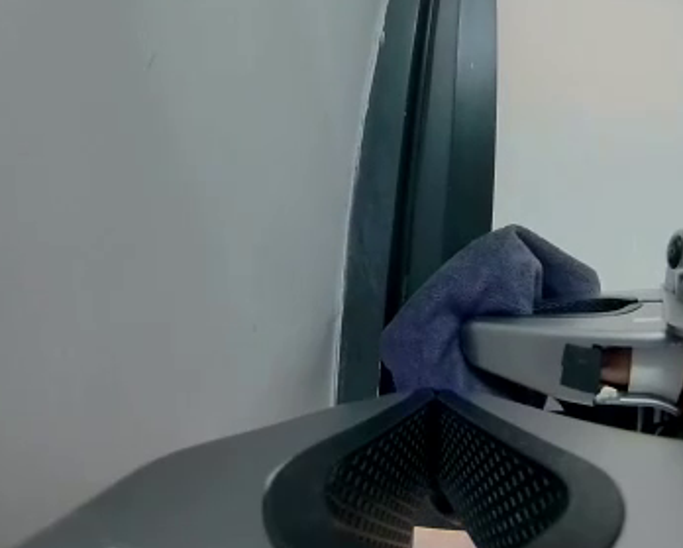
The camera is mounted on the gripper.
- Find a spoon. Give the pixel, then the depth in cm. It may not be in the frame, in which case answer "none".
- none
- Where in the image do you see the cloth, and how far from the camera (in cm)? It may not be in the frame, in which case answer "none".
- (477, 295), 13.8 cm
